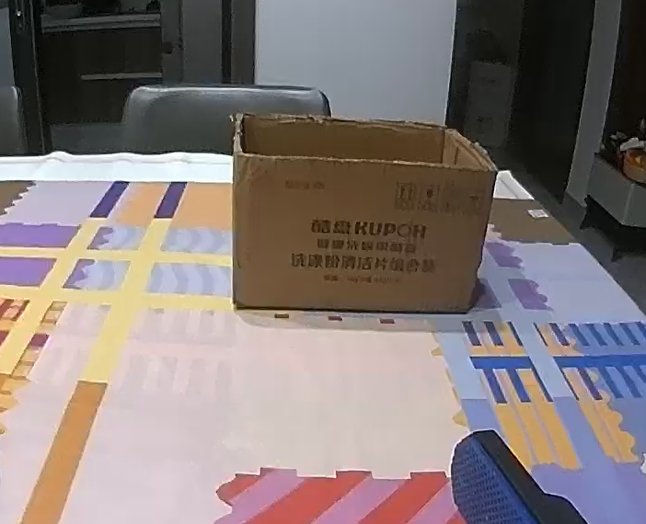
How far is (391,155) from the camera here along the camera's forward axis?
617 mm

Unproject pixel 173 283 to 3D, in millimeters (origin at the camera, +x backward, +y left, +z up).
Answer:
(-559, 151, -22)

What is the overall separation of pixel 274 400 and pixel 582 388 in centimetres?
27.5

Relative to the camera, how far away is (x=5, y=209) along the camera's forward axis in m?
0.698

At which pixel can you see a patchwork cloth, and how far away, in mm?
(139,387), 418 mm

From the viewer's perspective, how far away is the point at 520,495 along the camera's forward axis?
89mm

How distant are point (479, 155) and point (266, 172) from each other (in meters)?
0.213

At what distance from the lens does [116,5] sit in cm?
341.2

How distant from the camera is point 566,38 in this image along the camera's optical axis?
115.58 inches

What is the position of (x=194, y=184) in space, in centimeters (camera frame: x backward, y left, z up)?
(-81.4, 18.7, 11.5)

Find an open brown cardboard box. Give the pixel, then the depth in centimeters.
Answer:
[360, 222], 49.4 centimeters

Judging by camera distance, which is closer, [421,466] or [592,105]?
[421,466]

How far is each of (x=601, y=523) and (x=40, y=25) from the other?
6.345ft

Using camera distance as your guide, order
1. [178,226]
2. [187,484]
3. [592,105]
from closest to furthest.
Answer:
[187,484] → [178,226] → [592,105]

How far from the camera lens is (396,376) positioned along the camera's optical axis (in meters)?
0.463

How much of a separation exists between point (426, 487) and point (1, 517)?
0.281 metres

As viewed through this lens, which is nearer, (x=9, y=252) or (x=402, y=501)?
(x=402, y=501)

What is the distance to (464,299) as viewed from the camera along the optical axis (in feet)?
1.790

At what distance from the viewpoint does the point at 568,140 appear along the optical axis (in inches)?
116.85
